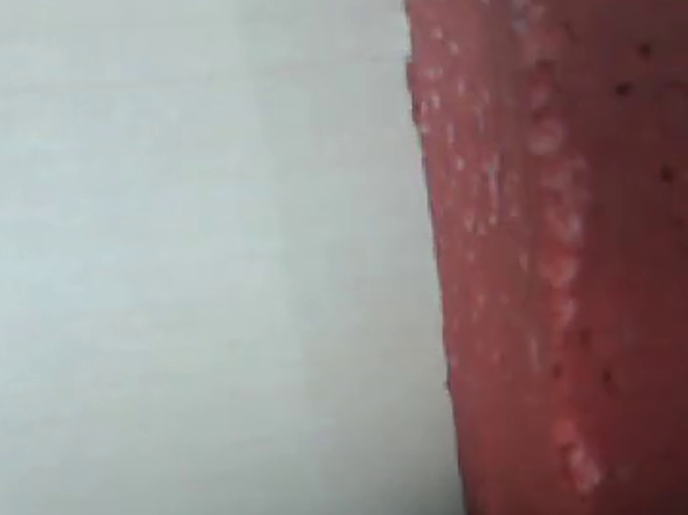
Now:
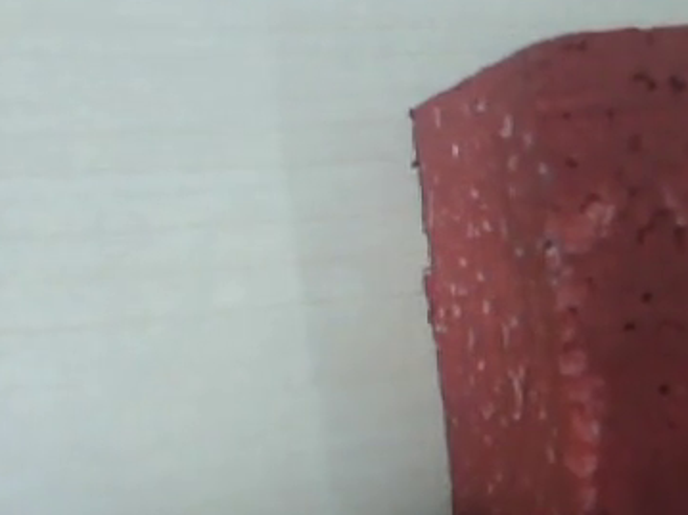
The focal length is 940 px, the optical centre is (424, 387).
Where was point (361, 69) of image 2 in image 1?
out of view
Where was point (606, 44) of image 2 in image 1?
out of view
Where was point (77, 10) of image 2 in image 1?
out of view
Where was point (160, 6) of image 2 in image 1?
out of view
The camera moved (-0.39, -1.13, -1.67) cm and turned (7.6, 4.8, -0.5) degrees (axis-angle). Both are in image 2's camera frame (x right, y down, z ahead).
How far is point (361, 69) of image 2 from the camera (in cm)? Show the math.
Same point in image 1: out of view, so can't triangulate
Depth ≈ 14.6 cm
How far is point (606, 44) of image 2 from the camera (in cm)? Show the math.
Same point in image 1: out of view, so can't triangulate
Depth ≈ 9.8 cm
